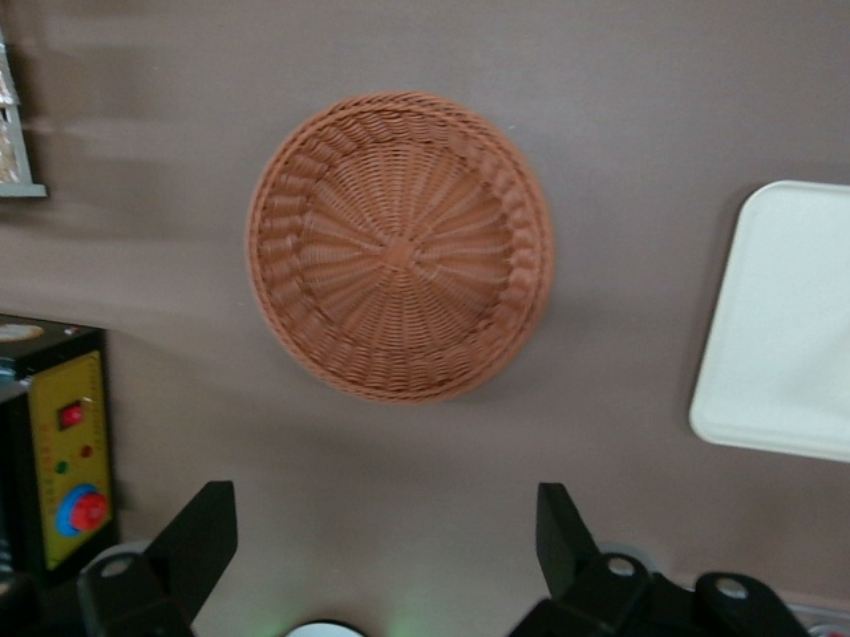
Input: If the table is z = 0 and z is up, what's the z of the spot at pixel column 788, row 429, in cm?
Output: Around 0.0cm
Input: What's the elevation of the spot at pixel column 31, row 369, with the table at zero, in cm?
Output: Around 10.7cm
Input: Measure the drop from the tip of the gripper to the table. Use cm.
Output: Around 38.9cm
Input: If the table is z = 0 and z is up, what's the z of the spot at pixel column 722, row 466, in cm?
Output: Around 0.0cm
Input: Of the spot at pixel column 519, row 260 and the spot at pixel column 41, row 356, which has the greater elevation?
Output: The spot at pixel column 41, row 356
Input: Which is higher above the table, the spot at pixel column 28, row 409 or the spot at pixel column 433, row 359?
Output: The spot at pixel column 28, row 409
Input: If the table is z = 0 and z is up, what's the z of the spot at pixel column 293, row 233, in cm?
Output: Around 1.9cm
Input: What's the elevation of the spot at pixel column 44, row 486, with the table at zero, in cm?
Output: Around 10.8cm
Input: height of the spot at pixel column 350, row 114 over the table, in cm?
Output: Around 5.8cm
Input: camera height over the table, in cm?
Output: Around 53.1cm
